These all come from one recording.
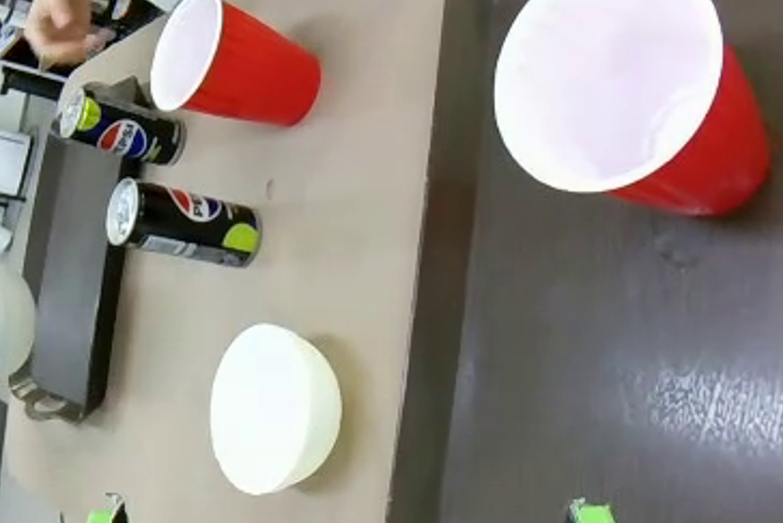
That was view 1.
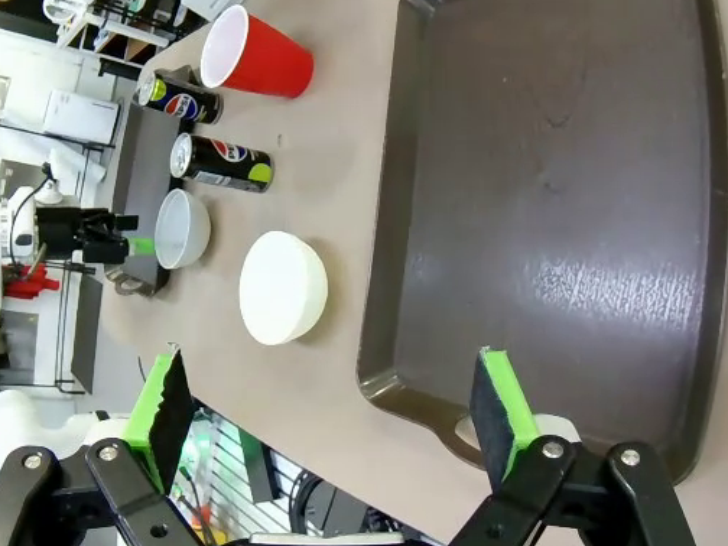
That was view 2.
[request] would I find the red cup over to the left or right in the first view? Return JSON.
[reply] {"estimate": "left"}
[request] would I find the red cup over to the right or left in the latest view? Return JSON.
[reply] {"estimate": "left"}
